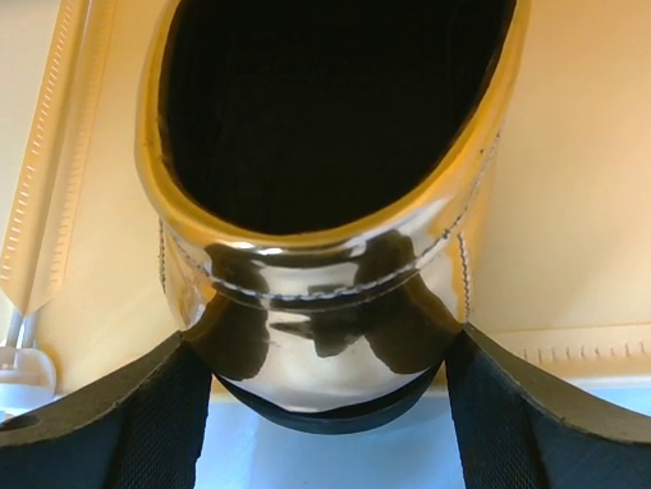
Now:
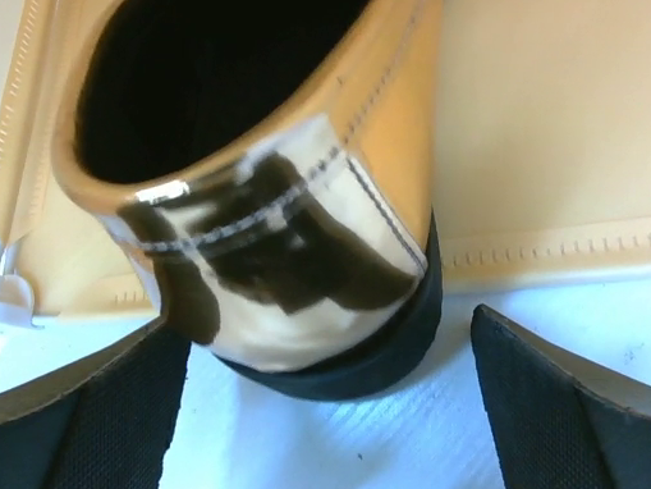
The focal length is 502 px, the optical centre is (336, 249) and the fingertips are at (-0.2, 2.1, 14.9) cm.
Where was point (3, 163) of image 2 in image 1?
[23, 226]
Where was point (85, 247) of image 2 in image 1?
[112, 320]
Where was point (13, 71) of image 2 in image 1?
[35, 128]
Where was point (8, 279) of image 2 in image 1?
[28, 354]
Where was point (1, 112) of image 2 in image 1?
[23, 172]
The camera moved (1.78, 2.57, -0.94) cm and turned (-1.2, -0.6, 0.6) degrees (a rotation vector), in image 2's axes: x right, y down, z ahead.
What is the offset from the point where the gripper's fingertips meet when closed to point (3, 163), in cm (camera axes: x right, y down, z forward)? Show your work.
Same point in image 1: (23, 226)
Lens distortion: small
Without the rotation = (23, 226) rotated by (1.2, 0.6, -0.6) degrees = (30, 219)
Disparity in y = 219 - 163 = 56 px
Pixels from centre = 219 - 249 = -30 px
Depth = (focal length * move down - pixels from centre * move ahead) / disparity = (502 * 2.57 - (-30) * (-0.94)) / 56 = (1290.14 - 28.2) / 56 = 1261.94 / 56 = 22.5 cm
Right of the camera ≈ -15.1 cm
Down from the camera ≈ -3.9 cm
From the fingertips = (right, down, depth) - fingertips = (-15.1, -3.9, 22.5) - (-0.2, 2.1, 14.9) = (-14.9, -6.0, 7.6) cm
Between the fingers? no
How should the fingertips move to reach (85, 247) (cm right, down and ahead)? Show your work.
Same point in image 1: (112, 320)
Lens distortion: small
Without the rotation = (112, 320) rotated by (1.2, 0.6, -0.6) degrees = (120, 311)
Disparity in y = 311 - 247 = 64 px
Pixels from centre = 311 - 249 = 62 px
Depth = (focal length * move down - pixels from centre * move ahead) / disparity = (502 * 2.57 - 62 * (-0.94)) / 64 = (1290.14 - (-58.28)) / 64 = 1348.42 / 64 = 21.1 cm
Right of the camera ≈ -10.7 cm
Down from the camera ≈ -0.1 cm
From the fingertips = (right, down, depth) - fingertips = (-10.7, -0.1, 21.1) - (-0.2, 2.1, 14.9) = (-10.5, -2.2, 6.2) cm
Between the fingers? no
